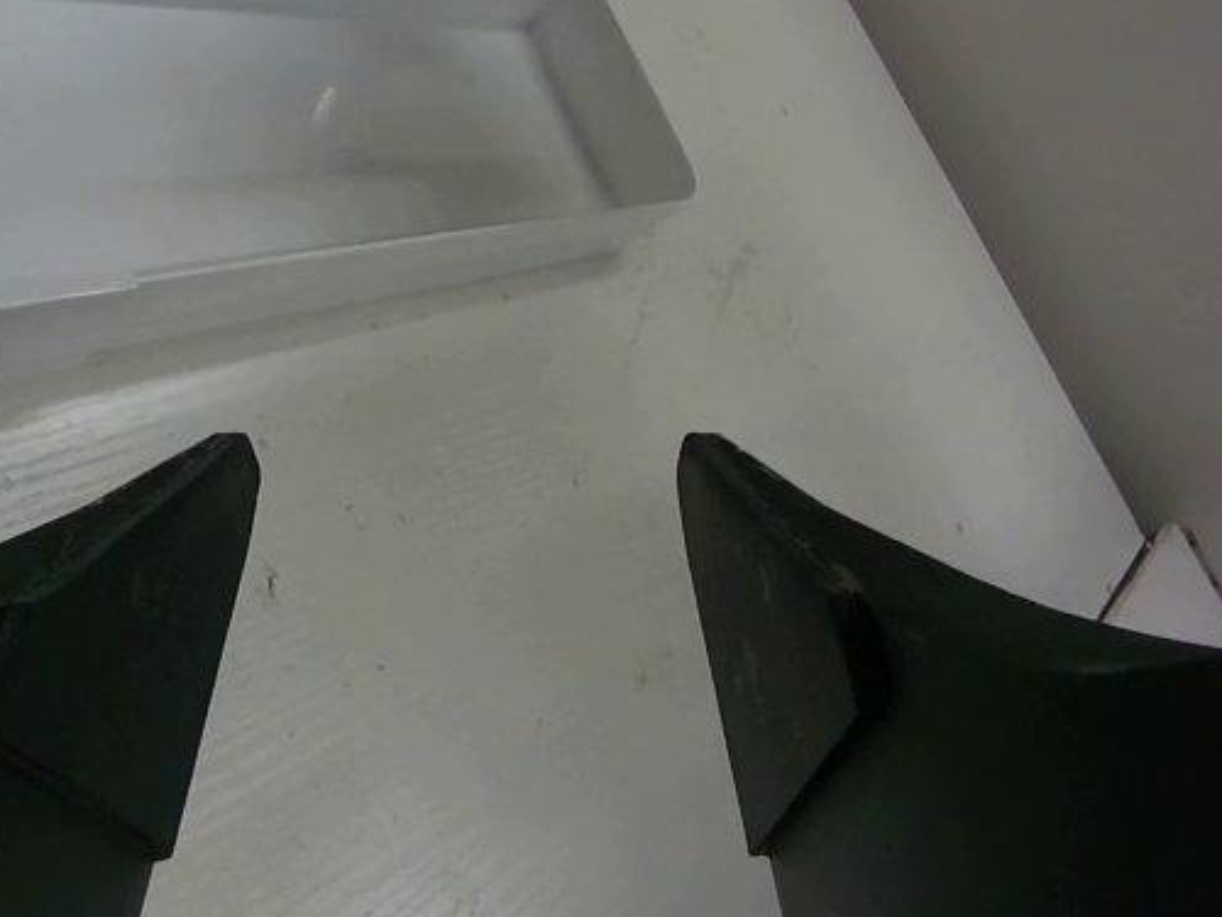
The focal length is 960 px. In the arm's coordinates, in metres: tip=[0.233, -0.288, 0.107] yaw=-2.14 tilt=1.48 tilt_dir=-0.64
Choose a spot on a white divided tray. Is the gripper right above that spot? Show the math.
White divided tray: at (123, 52)
Where the gripper would land: (215, 605)
Error right in the image ≈ -0.053 m
Error up in the image ≈ 0.137 m
Image right, in the arm's axes = (cos(yaw), sin(yaw)) = (cos(-2.14), sin(-2.14)) = (-0.539, -0.842)
Image up, in the arm's axes = (-sin(yaw), cos(yaw)) = (0.842, -0.539)
Move = error right * image right + error up * image up = -0.053 * (-0.539, -0.842) + 0.137 * (0.842, -0.539) = (0.144, -0.029) m
Target = tip + move = (0.233, -0.288) + (0.144, -0.029) = (0.377, -0.317) m
Length of the move = sqrt(0.144^2 + (-0.029)^2) = 0.147 m
Lined up (within 0.02 m)? 0.147 >= 0.02, so no
